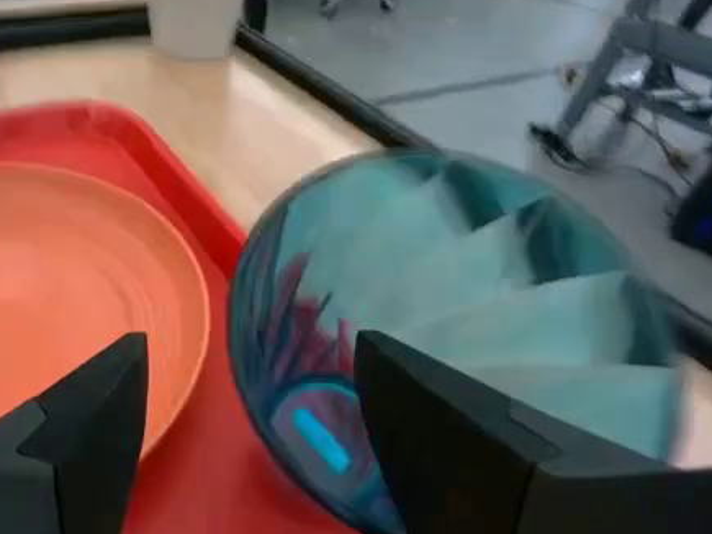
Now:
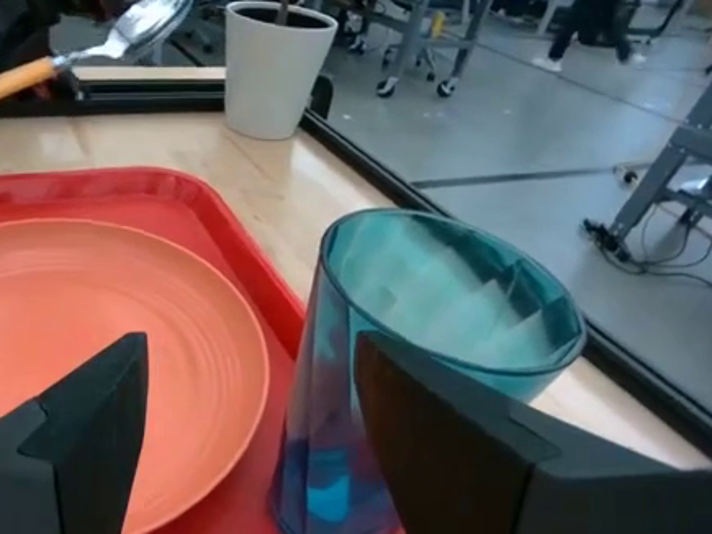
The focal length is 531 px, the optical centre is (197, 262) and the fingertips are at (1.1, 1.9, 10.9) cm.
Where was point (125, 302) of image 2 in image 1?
[51, 252]
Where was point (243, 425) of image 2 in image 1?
[187, 363]
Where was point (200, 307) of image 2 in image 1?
[133, 248]
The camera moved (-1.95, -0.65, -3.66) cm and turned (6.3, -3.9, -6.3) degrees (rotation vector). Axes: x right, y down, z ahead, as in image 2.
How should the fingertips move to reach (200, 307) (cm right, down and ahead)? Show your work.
Match in image 1: (133, 248)
Lens distortion: small
Corrected for the turn = (133, 248) rotated by (-6.3, 3.9, 6.3) degrees = (168, 301)
Disparity in x = 168 - 200 = -32 px
Pixels from centre = 168 - 197 = -29 px
Depth = (focal length * move right - pixels from centre * move ahead) / disparity = (531 * (-1.95) - (-29) * (-3.66)) / (-32) = (-1035.45 - 106.14) / (-32) = -1141.59 / (-32) = 35.7 cm
Right of the camera = (x - centre x) * depth / focal length = (200 - 197) * 35.7 / 531 = 0.2 cm
Down from the camera = (y - centre y) * depth / focal length = (307 - 262) * 35.7 / 531 = 3.0 cm
Offset = (right, down, depth) - fingertips = (0.2, 3.0, 35.7) - (1.1, 1.9, 10.9) = (-0.9, 1.1, 24.8) cm
Between the fingers? no
